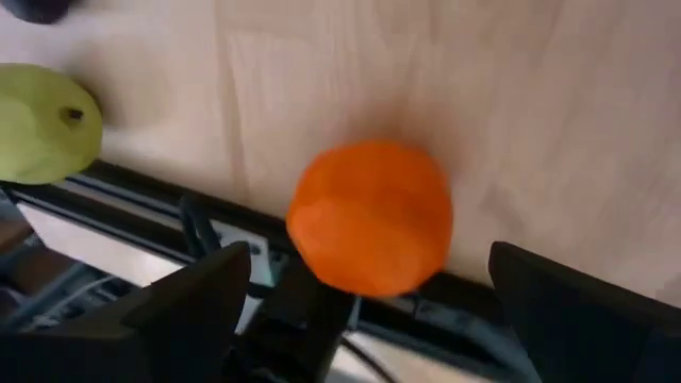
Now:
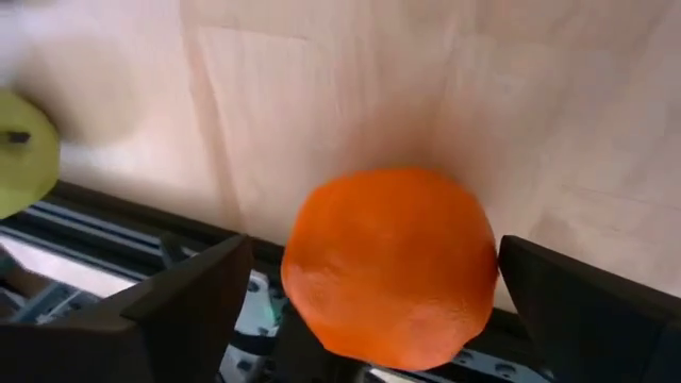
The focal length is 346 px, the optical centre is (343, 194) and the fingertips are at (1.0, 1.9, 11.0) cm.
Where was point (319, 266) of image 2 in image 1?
[319, 209]
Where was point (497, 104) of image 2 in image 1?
[449, 96]
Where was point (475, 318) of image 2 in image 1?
[434, 252]
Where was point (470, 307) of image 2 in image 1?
[431, 243]
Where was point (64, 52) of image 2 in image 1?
[117, 49]
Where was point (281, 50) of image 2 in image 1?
[290, 50]
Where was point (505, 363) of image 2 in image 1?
[465, 316]
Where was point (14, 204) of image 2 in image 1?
[65, 169]
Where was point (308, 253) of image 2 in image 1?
[309, 201]
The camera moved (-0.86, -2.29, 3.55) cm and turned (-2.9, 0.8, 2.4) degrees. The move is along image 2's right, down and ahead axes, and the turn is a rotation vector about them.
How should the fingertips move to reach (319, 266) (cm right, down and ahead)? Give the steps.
Match in image 1: (319, 209)
Lens distortion: small
With the camera's turn undone = (319, 209) rotated by (2.9, -0.8, -2.4) degrees = (314, 193)
Disparity in y = 193 - 266 = -73 px
Pixels from centre = 193 - 194 = -1 px
Depth = (focal length × move down - pixels from centre × move ahead) / disparity = (346 × (-2.29) - (-1) × 3.55) / (-73) = (-792.34 - (-3.55)) / (-73) = -788.79 / (-73) = 10.8 cm
Right of the camera = (x - centre x) × depth / focal length = (319 - 343) × 10.8 / 346 = -0.7 cm
Down from the camera = (y - centre y) × depth / focal length = (266 - 194) × 10.8 / 346 = 2.2 cm
From the fingertips = (right, down, depth) - fingertips = (-0.7, 2.2, 10.8) - (1.0, 1.9, 11.0) = (-1.7, 0.3, -0.2) cm
Between the fingers? yes
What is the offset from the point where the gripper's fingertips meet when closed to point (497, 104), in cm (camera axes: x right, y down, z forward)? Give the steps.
Match in image 1: (449, 96)
Lens distortion: small
With the camera's turn undone = (449, 96) rotated by (2.9, -0.8, -2.4) degrees = (441, 73)
Disparity in x = 441 - 497 = -56 px
Pixels from centre = 441 - 343 = 98 px
Depth = (focal length × move right - pixels from centre × move ahead) / disparity = (346 × (-0.86) - 98 × 3.55) / (-56) = (-297.56 - 347.9) / (-56) = -645.46 / (-56) = 11.5 cm
Right of the camera = (x - centre x) × depth / focal length = (497 - 343) × 11.5 / 346 = 5.1 cm
Down from the camera = (y - centre y) × depth / focal length = (104 - 194) × 11.5 / 346 = -3.0 cm
From the fingertips = (right, down, depth) - fingertips = (5.1, -3.0, 11.5) - (1.0, 1.9, 11.0) = (4.1, -4.9, 0.5) cm
Between the fingers? no
